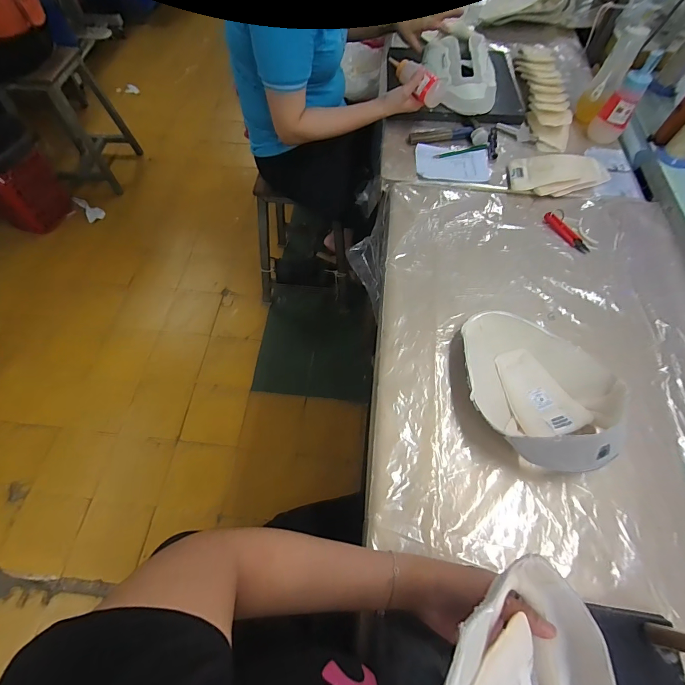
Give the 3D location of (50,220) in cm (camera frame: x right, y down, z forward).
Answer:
(-127.6, -53.3, 159.5)

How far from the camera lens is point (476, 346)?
21.43 inches

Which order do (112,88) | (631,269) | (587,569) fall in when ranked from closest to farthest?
1. (587,569)
2. (631,269)
3. (112,88)

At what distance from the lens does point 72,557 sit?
3.413 ft

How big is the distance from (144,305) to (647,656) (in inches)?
62.49

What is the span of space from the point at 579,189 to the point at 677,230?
179 mm

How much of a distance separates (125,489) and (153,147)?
1639 millimetres

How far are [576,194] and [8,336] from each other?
69.36 inches

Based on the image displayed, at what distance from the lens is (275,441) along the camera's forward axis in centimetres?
120.3

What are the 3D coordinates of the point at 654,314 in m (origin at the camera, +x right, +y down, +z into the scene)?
(0.492, -0.044, 0.589)

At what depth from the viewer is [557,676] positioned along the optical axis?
12.72 inches

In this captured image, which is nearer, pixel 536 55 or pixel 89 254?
pixel 536 55

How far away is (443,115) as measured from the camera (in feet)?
2.707

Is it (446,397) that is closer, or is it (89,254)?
(446,397)

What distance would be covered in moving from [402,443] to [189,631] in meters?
0.343

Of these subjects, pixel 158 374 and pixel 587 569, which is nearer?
pixel 587 569

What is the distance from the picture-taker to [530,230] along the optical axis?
68.5 cm

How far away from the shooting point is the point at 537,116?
80.4 centimetres

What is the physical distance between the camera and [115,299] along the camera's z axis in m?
1.431

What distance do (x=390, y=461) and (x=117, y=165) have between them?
2.032 metres

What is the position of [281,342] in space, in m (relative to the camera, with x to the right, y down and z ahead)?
(-0.226, 0.001, 1.359)

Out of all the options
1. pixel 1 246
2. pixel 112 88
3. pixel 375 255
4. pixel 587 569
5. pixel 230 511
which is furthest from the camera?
pixel 112 88

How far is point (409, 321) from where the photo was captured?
589 millimetres
